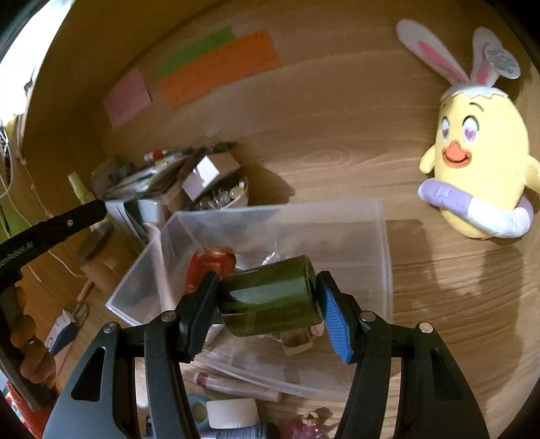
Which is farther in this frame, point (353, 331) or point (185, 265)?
point (185, 265)

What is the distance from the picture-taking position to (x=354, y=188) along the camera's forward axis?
0.314 metres

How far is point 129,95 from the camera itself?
0.945 feet

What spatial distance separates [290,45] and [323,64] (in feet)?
0.165

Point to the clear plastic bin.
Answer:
(385,243)

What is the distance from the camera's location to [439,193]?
154mm

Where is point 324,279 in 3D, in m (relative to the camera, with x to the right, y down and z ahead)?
(0.029, 0.028, 0.100)

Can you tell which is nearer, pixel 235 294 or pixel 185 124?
pixel 235 294

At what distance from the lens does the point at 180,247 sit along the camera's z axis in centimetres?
27.6

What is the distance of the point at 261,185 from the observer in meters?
0.360

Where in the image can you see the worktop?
(438, 304)

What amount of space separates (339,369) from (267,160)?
303 millimetres

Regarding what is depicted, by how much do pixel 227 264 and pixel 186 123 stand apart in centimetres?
25.7

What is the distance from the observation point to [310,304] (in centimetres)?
9.6

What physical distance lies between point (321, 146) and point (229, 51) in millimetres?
202

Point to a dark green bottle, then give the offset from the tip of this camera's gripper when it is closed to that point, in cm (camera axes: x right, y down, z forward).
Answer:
(270, 298), offset (0.1, 0.1, -2.9)

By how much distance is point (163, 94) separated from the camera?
0.282 m

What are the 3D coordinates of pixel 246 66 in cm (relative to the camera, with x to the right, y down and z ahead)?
(-2.8, -22.3, 23.2)

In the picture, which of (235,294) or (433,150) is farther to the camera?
(433,150)

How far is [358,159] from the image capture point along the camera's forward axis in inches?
11.22

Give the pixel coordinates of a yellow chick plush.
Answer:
(479, 165)
